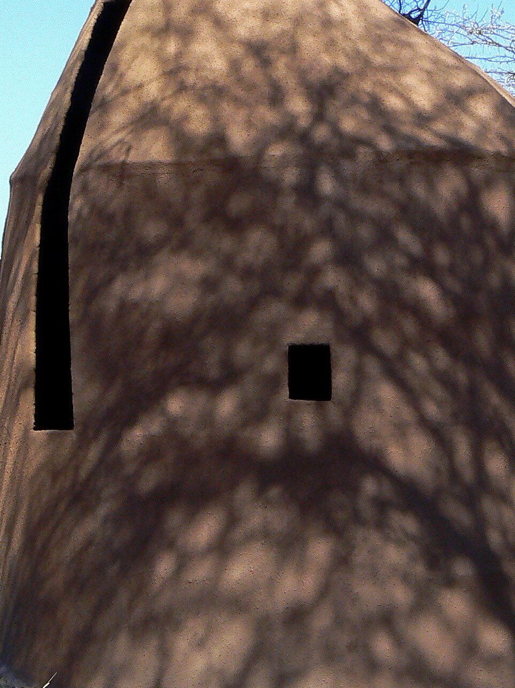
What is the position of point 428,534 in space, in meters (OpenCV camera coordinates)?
(0.65, 0.72, 4.93)

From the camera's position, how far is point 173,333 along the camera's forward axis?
16.7ft

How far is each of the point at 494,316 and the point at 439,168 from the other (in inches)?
25.0

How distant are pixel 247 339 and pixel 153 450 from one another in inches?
22.5

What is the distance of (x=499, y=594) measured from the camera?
503 cm

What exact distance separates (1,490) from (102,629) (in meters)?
1.03

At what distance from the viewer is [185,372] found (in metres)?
5.06

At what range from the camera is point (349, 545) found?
4.88m

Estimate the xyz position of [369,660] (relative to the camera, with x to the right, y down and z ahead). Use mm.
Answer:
(418, 1181, 4867)

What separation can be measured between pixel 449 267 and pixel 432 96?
0.80 metres

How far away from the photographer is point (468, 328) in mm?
5082

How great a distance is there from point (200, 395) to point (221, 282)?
45 cm

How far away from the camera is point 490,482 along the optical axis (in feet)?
16.6

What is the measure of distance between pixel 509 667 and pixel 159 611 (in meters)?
1.37

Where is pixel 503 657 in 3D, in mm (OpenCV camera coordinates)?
(952, 1211, 5030)

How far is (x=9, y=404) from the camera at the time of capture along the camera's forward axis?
19.1ft

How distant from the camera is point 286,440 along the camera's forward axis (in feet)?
16.2

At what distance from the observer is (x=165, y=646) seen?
4976 mm
